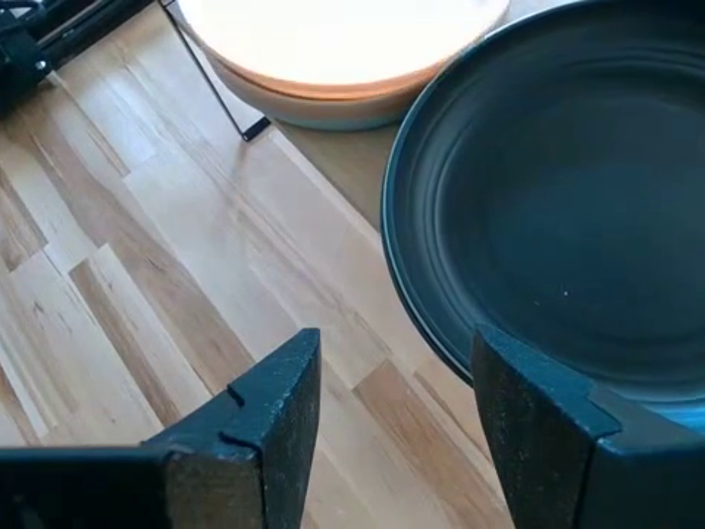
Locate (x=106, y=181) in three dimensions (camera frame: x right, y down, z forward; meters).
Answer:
(-0.239, -0.081, 0.461)

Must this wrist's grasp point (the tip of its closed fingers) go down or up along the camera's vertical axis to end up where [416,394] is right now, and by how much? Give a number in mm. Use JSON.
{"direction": "down", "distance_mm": 80}

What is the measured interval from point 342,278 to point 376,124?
0.17 meters

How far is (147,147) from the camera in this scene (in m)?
0.47

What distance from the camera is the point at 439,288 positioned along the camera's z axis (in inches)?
7.79

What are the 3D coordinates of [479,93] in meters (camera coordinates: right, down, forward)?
(0.060, -0.081, 0.225)

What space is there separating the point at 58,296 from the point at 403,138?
367mm

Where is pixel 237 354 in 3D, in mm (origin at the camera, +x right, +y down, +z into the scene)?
(-94, 74, 390)

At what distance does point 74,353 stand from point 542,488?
430 mm

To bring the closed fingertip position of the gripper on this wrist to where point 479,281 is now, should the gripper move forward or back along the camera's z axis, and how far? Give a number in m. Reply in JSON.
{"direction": "forward", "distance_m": 0.091}

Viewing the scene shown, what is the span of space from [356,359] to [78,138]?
36.3 centimetres

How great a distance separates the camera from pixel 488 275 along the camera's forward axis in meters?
0.20

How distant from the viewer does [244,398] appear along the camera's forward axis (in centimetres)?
7.0

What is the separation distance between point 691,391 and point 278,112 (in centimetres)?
23.0

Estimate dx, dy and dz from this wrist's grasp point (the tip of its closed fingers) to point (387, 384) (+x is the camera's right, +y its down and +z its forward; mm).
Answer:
(16, 74, 259)

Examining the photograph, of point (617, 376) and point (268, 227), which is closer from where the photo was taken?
point (617, 376)

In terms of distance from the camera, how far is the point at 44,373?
404 millimetres

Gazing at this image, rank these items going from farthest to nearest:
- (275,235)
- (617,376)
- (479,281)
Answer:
(275,235) → (479,281) → (617,376)

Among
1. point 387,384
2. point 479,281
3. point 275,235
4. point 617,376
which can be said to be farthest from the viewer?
point 275,235

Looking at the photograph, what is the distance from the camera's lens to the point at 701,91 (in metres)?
0.21

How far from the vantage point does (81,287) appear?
0.43m

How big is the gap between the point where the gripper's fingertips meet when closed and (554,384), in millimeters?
40

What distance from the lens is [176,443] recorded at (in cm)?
5.8

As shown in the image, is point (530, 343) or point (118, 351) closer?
point (530, 343)

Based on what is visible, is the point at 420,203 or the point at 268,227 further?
the point at 268,227

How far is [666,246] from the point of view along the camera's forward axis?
0.631 ft

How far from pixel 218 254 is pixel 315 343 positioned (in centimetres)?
34.5
